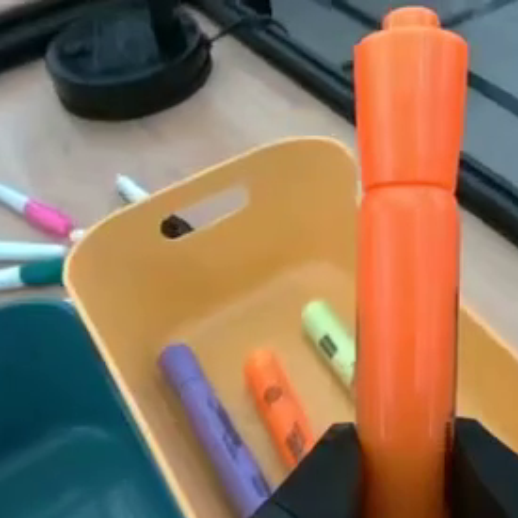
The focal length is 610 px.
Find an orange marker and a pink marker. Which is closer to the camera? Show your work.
Orange marker: at (409, 59), depth ≈ 9.0 cm
Pink marker: at (49, 219), depth ≈ 39.0 cm
Depths: 9.0 < 39.0
Closer: orange marker
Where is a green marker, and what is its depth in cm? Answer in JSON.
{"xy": [328, 336], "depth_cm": 30.4}
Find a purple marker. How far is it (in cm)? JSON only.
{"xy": [211, 424], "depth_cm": 27.6}
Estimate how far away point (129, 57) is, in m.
0.474
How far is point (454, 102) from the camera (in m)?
0.094
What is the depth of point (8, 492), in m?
0.281
